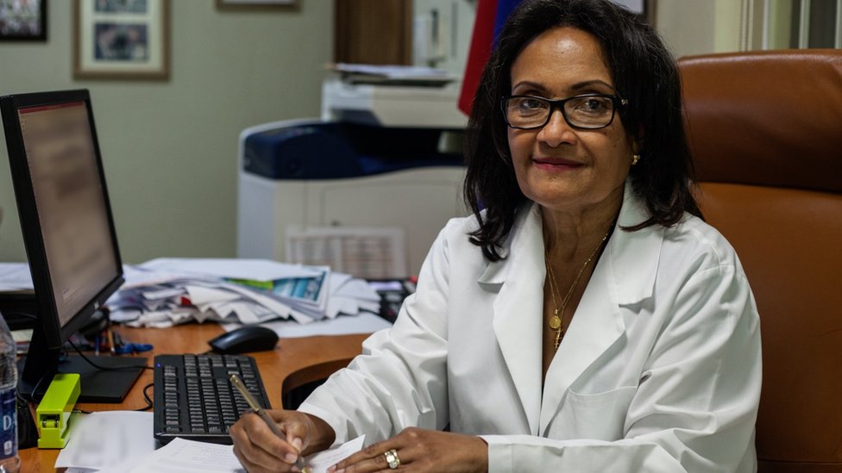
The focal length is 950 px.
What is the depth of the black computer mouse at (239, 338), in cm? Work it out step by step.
Opposite edges: (208, 344), (278, 336)
Actual size ~ 13.4 cm
Size in the image = sqrt((278 - 208)**2 + (344 - 336)**2) = 70 px
Distance = focal length * actual size / size in the image = 950 * 13.4 / 70 = 181.9 cm
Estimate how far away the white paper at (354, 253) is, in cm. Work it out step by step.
Opposite edges: (284, 253), (406, 253)
Actual size ~ 35.9 cm
Size in the image = 406 - 284 = 122 px
Distance = focal length * actual size / size in the image = 950 * 35.9 / 122 = 279.5 cm
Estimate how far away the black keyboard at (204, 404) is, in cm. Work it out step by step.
Opposite edges: (153, 398), (268, 398)
Actual size ~ 17.5 cm
Size in the image = 268 - 153 = 115 px
Distance = focal length * actual size / size in the image = 950 * 17.5 / 115 = 144.6 cm
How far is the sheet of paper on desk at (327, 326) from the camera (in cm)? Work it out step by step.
Opposite edges: (269, 328), (389, 322)
Actual size ~ 25.2 cm
Size in the image = sqrt((389 - 269)**2 + (328 - 322)**2) = 120 px
Distance = focal length * actual size / size in the image = 950 * 25.2 / 120 = 199.5 cm
